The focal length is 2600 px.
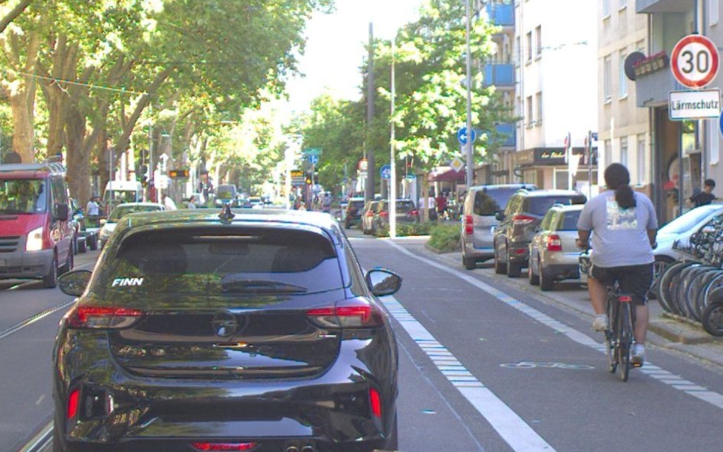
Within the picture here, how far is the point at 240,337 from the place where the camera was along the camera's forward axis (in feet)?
39.3

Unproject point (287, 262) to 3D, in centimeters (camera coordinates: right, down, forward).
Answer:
(-35, 17, 1237)

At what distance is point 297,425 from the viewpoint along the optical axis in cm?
1188

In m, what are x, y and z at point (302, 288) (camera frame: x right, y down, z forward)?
(-0.27, 0.29, 12.11)

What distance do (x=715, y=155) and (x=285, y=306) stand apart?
183ft

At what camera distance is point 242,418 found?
11872 millimetres

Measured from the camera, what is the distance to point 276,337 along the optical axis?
11977 mm

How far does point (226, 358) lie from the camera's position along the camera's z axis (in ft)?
38.4

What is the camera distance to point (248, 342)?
11.9 metres

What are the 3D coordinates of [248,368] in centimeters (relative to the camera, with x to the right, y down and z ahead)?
(-52, 65, 1201)

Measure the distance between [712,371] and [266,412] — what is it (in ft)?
40.9

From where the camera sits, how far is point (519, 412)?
60.7 ft

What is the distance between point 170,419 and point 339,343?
85 centimetres

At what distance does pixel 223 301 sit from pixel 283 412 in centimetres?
61

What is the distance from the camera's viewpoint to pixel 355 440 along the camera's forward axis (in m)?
12.0

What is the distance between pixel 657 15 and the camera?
78642 millimetres
